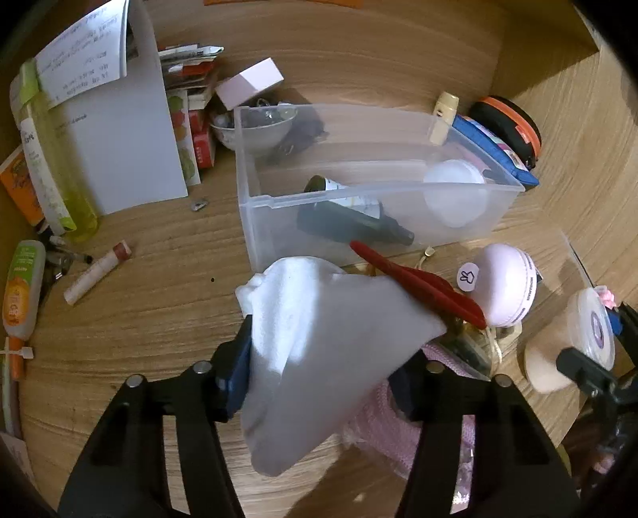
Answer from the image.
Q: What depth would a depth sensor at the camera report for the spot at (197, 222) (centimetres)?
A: 20.1 centimetres
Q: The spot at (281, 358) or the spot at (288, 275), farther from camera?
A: the spot at (288, 275)
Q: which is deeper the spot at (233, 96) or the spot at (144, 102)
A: the spot at (233, 96)
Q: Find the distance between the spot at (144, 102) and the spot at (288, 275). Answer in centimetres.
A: 19.3 centimetres
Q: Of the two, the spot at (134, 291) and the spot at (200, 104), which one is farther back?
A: the spot at (200, 104)
